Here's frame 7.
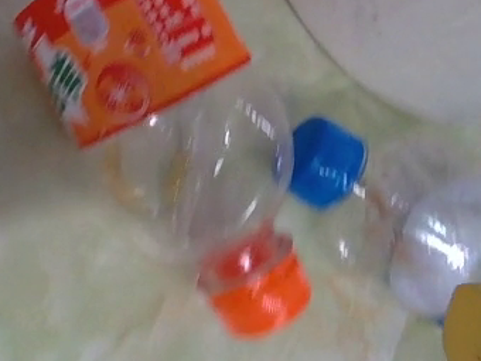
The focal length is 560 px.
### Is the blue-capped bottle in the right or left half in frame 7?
Right

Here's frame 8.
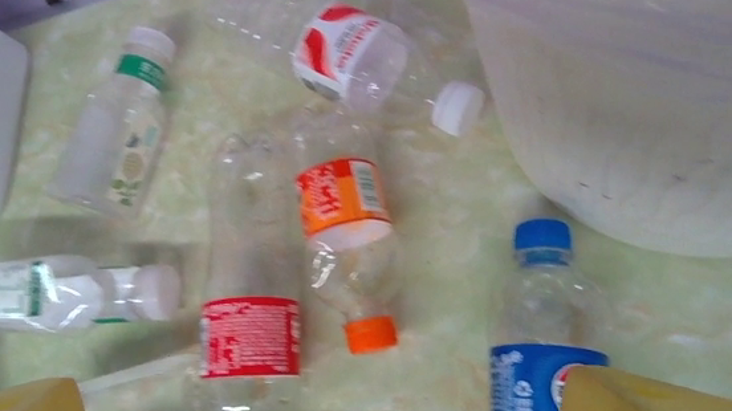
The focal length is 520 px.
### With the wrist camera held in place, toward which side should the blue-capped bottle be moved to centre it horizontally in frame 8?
Left

